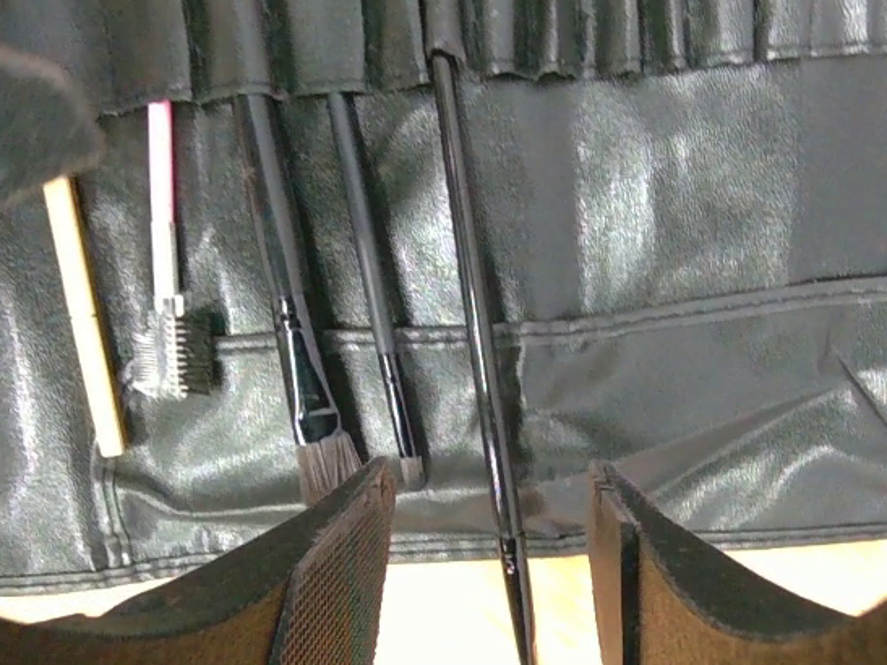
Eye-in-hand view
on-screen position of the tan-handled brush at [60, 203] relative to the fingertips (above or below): Above.
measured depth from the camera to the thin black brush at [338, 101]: 18.1 cm.
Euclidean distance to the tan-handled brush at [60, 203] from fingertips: 14.3 cm.
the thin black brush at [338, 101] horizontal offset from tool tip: 4.2 cm to the left.
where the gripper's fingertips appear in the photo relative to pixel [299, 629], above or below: Above.
